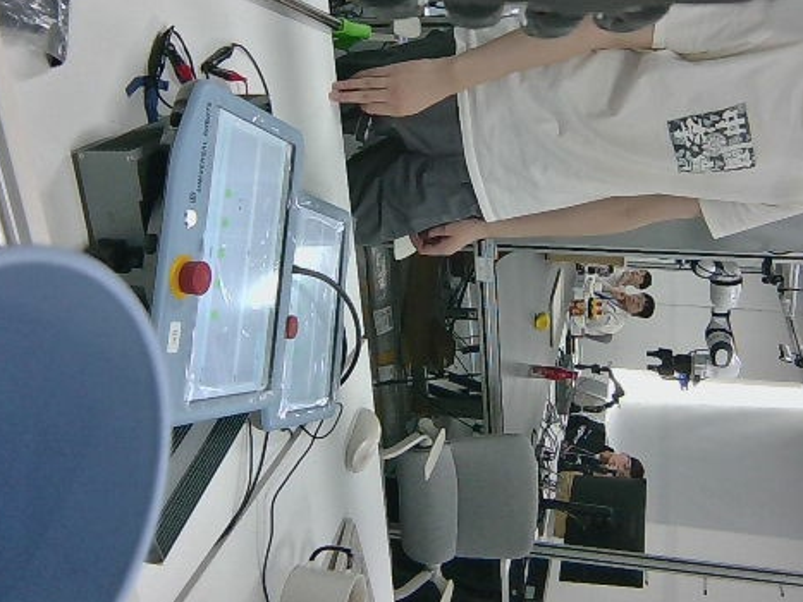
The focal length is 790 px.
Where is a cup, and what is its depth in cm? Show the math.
Position in the image: (318, 590)
Edges: (288, 580), (365, 580)
Size in pixels = 365 - 288 = 77 px
True size ~ 9.8 cm
Distance from the camera = focal length * true size / size in pixels = 790 * 9.8 / 77 = 100.5 cm
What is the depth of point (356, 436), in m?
1.227
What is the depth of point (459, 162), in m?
1.316
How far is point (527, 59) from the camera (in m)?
1.130
